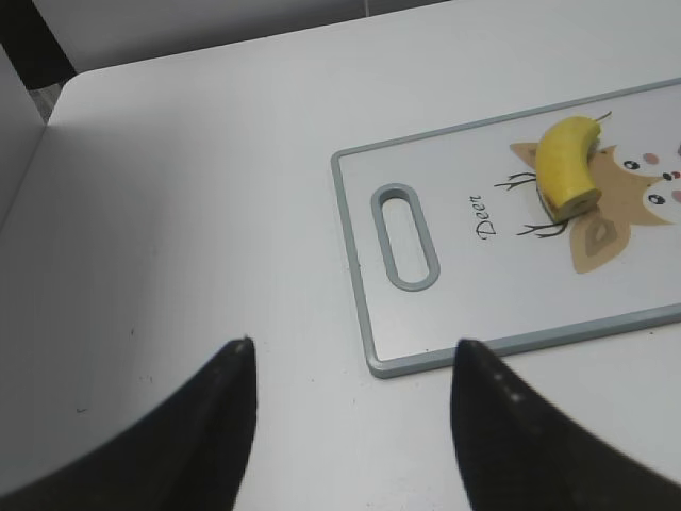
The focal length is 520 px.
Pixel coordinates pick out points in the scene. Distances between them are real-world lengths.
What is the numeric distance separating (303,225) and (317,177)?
56mm

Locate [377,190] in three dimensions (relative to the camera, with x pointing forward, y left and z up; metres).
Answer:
(0.437, -0.028, 0.042)

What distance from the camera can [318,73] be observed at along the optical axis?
0.56m

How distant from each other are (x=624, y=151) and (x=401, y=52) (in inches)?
9.95

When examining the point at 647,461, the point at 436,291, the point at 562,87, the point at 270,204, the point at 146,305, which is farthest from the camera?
the point at 562,87

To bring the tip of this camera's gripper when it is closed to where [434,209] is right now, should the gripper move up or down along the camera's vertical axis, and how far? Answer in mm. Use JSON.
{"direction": "up", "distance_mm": 57}

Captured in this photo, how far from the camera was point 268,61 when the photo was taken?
0.59m

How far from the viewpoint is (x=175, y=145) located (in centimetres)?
51.8

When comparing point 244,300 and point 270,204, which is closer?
point 244,300

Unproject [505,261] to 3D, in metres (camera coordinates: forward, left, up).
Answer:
(0.377, -0.117, -0.015)

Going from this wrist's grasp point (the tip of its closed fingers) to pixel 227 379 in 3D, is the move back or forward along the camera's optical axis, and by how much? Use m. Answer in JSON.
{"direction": "back", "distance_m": 0.024}

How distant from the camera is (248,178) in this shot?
477 mm

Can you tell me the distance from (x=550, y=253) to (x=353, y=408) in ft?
0.58

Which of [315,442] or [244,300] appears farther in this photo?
[244,300]

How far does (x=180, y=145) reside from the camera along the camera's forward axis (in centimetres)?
51.7

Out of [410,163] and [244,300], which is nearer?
[244,300]

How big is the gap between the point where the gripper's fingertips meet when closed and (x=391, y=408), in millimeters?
223

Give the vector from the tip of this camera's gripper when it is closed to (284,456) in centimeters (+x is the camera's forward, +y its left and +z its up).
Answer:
(19.9, 3.9, -9.9)

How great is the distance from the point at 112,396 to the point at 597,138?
422 mm

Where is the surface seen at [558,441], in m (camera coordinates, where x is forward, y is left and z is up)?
(0.077, -0.031, -0.029)

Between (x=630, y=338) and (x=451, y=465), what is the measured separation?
14.4 centimetres

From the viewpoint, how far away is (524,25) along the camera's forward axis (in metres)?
0.57

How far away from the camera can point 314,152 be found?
487 mm

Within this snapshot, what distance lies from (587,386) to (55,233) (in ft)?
1.43

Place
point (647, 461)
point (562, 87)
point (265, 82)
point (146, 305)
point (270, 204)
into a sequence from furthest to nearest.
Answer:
point (265, 82) > point (562, 87) > point (270, 204) > point (146, 305) > point (647, 461)

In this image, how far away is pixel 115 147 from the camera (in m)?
0.53

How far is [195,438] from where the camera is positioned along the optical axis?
0.08 m
